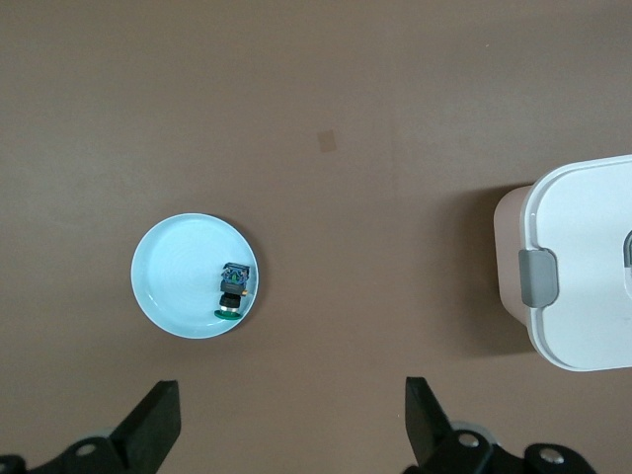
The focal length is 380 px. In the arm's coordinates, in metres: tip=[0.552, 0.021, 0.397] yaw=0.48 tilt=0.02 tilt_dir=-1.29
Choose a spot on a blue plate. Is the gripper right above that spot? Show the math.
Blue plate: at (181, 257)
Where the gripper would land: (313, 253)
Error right in the picture ≈ -0.196 m
Error up in the picture ≈ -0.003 m
Picture right, in the arm's axes = (cos(yaw), sin(yaw)) = (cos(0.48), sin(0.48)) = (0.887, 0.462)
Picture up, in the arm's axes = (-sin(yaw), cos(yaw)) = (-0.462, 0.887)
Move = error right × picture right + error up × picture up = -0.196 × (0.887, 0.462) + (-0.003) × (-0.462, 0.887) = (-0.172, -0.093) m
New position = tip + move = (0.552, 0.021) + (-0.172, -0.093) = (0.380, -0.072) m
Length of the move = √((-0.172)² + (-0.093)²) = 0.196 m
Lined up (within 0.02 m)? 0.196 ≥ 0.02, so no
